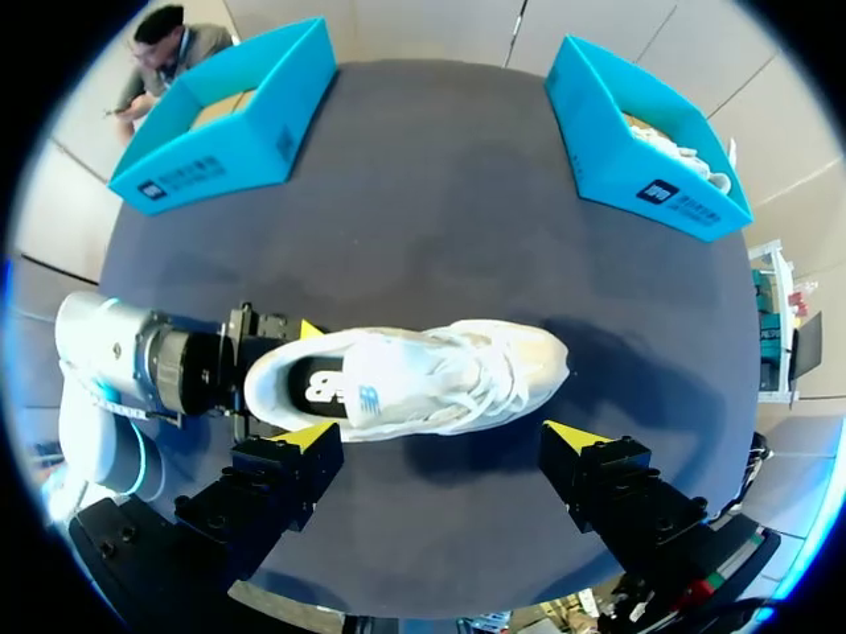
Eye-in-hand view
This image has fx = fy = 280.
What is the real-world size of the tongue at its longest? ~96 mm.
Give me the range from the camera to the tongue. ~188 mm.
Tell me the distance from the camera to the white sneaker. ~198 mm.
